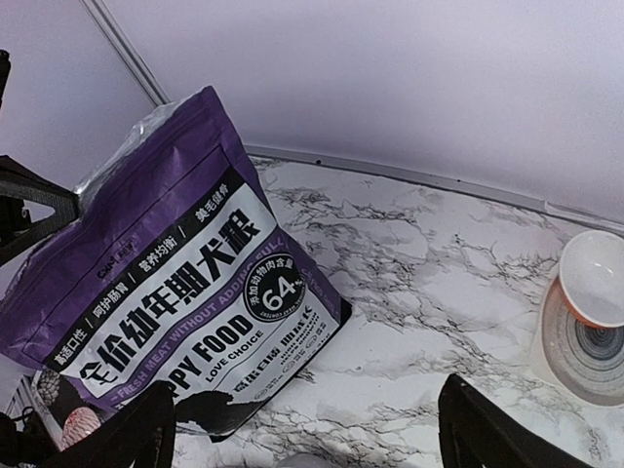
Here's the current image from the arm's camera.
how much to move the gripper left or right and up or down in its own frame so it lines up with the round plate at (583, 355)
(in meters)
It's 0.311 metres right and 0.153 metres down in the gripper's frame.

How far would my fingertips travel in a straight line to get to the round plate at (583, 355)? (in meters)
The round plate is 0.366 metres away.

